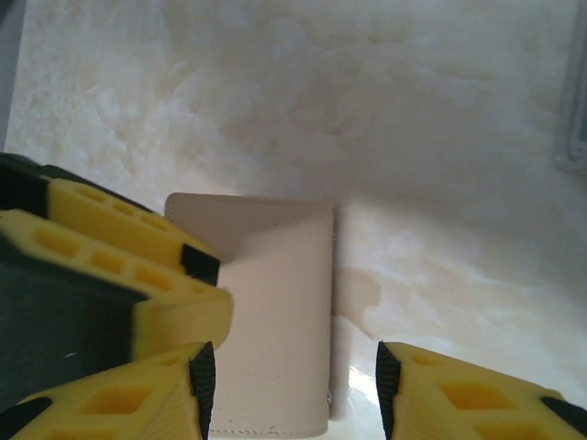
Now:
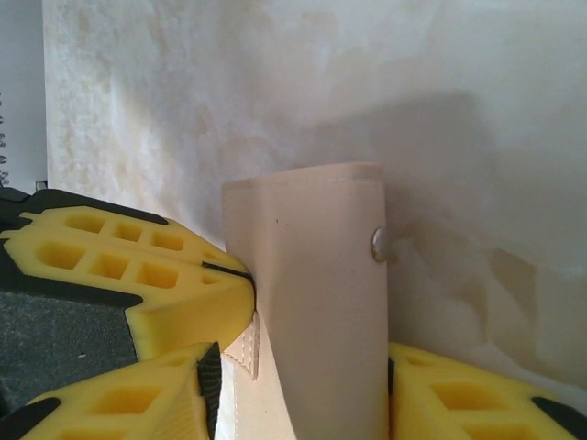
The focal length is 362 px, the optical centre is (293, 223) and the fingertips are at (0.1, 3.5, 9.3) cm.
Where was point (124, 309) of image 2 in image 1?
[132, 302]
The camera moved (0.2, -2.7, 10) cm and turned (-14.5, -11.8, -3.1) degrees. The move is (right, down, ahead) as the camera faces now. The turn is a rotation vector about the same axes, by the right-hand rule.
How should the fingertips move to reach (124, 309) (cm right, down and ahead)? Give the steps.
Same point in image 1: (132, 302)
Lens distortion: small
Without the rotation = (132, 302) rotated by (14.5, 11.8, 3.1) degrees = (216, 201)
Disparity in y = 201 - 309 = -108 px
Pixels from centre = 201 - 223 = -22 px
Depth = (focal length * move down - pixels from centre * move ahead) / disparity = (362 * (-2.7) - (-22) * 10) / (-108) = (-977.4 - (-220)) / (-108) = -757.4 / (-108) = 7.0 cm
Right of the camera = (x - centre x) * depth / focal length = (124 - 293) * 7.0 / 362 = -3.3 cm
Down from the camera = (y - centre y) * depth / focal length = (309 - 223) * 7.0 / 362 = 1.7 cm
Offset = (right, down, depth) - fingertips = (-3.3, 1.7, 7.0) - (0.1, 3.5, 9.3) = (-3.4, -1.8, -2.3) cm
If I closed now, would that point be between the fingertips? no
